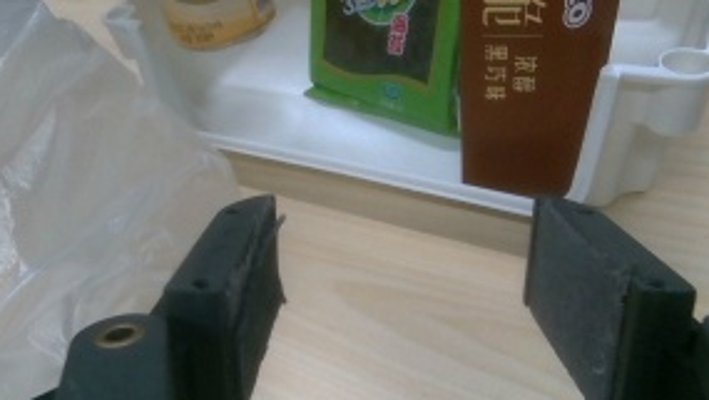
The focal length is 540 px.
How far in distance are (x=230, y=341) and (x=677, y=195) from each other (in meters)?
0.235

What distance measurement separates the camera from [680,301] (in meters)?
0.069

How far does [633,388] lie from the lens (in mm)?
73

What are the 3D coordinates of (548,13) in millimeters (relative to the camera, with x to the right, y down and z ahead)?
(67, -64, 186)

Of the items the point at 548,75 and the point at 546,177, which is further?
the point at 546,177

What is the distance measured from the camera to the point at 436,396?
7.79 inches

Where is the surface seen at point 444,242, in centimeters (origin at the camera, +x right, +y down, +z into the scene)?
(4.1, 1.9, 24.6)

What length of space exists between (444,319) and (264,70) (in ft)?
0.761

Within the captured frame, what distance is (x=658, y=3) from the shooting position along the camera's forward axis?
0.325 m

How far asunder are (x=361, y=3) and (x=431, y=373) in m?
0.196

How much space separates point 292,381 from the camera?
0.212m

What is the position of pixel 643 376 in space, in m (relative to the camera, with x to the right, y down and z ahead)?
(0.039, 0.024, 0.073)

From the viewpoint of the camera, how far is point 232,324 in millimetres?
72

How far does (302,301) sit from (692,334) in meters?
0.182

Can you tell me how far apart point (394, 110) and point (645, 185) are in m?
0.130

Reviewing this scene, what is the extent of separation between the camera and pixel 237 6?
279mm

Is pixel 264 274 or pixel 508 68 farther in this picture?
pixel 508 68

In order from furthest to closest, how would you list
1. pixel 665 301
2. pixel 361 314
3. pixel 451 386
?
pixel 361 314 → pixel 451 386 → pixel 665 301

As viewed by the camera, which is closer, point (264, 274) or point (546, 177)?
point (264, 274)

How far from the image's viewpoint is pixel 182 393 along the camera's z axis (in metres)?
0.068

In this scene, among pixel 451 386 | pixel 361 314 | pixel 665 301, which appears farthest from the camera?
pixel 361 314

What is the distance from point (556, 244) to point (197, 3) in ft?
0.783

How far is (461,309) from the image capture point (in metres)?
0.221
